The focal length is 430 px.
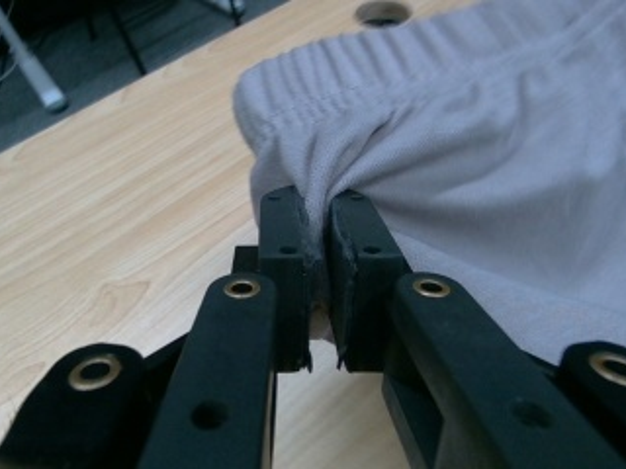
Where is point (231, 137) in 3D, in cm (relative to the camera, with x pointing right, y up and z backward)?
(-6.0, 7.1, -30.9)

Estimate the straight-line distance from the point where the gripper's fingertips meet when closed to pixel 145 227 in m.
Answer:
0.186

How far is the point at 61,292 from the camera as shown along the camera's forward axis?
23.8 centimetres

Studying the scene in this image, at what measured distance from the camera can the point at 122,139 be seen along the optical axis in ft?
1.028

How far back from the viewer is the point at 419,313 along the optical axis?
7.3cm

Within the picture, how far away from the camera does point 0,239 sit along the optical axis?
26.1cm

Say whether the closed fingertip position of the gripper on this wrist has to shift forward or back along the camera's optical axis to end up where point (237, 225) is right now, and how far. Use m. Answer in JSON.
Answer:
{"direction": "forward", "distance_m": 0.150}

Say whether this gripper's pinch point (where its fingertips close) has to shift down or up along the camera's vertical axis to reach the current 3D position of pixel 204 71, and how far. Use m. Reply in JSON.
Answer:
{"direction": "up", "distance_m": 0.143}

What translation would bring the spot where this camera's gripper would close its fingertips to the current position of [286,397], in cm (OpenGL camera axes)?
(-1.5, -7.6, -8.9)

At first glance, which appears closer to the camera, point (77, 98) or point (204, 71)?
point (204, 71)

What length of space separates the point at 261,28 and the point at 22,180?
24.6 centimetres

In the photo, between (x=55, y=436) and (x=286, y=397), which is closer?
(x=55, y=436)

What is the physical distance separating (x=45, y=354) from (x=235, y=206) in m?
0.136

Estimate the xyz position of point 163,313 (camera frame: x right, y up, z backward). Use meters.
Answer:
(-0.083, -0.044, -0.229)

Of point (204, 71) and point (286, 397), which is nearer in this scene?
point (286, 397)

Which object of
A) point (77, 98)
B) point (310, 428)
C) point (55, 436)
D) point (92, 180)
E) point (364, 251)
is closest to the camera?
point (55, 436)

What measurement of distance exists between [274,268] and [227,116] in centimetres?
26.1

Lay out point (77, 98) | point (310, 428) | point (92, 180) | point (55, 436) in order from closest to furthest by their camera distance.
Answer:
point (55, 436)
point (310, 428)
point (92, 180)
point (77, 98)

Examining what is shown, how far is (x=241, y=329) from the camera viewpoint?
0.067m

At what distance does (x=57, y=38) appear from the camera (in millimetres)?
1432

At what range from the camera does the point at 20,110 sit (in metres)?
1.243

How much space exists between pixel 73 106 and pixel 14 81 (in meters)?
0.342

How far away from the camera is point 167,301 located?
9.14 inches

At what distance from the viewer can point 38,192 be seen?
0.285m

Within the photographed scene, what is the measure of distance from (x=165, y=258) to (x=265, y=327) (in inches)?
7.80

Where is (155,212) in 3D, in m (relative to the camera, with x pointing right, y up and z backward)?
(-0.103, 0.015, -0.271)
